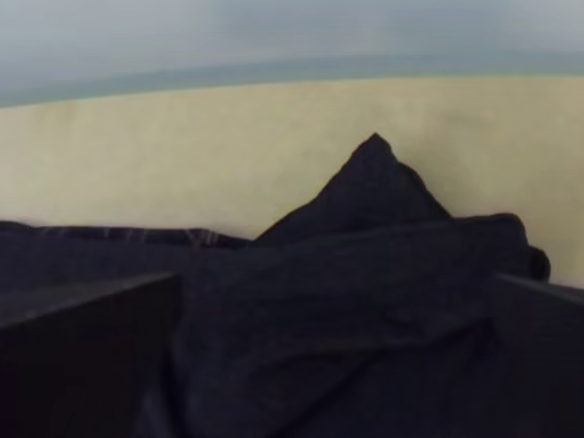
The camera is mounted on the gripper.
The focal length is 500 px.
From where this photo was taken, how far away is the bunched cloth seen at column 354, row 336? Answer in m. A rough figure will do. The image puts the bunched cloth seen at column 354, row 336 at a depth of 0.23 m.
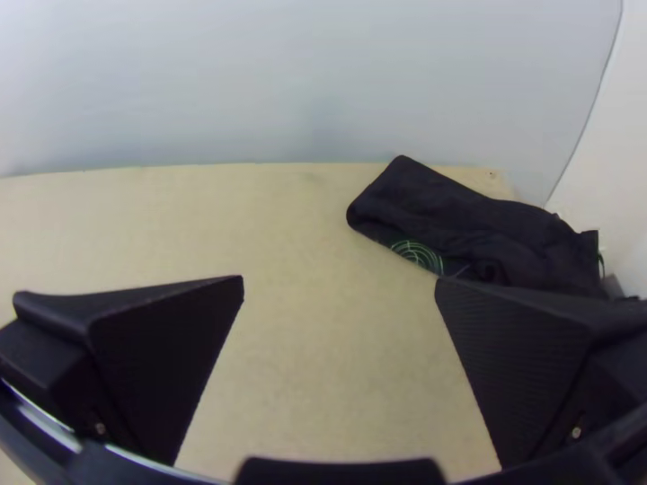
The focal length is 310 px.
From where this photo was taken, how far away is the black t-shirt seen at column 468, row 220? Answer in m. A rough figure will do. The image puts the black t-shirt seen at column 468, row 220 at a depth of 0.33 m.
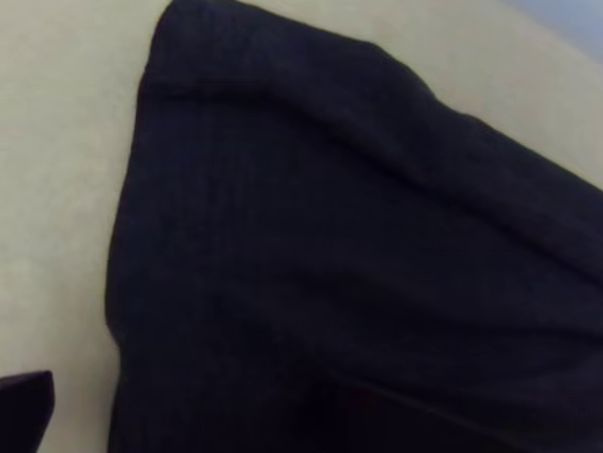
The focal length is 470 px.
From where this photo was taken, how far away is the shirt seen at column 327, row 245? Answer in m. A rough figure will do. The image puts the shirt seen at column 327, row 245 at a depth of 0.14 m.
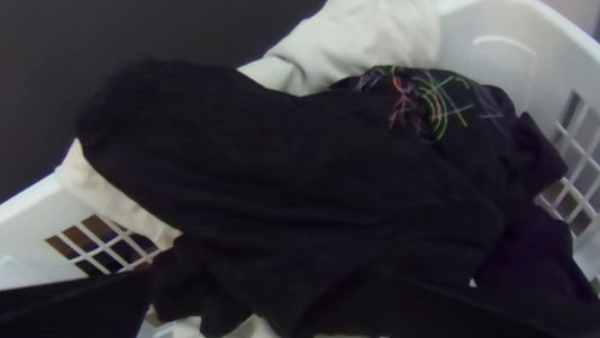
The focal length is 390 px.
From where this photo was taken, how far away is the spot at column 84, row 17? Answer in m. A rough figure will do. The image puts the spot at column 84, row 17 at a depth of 0.59 m.
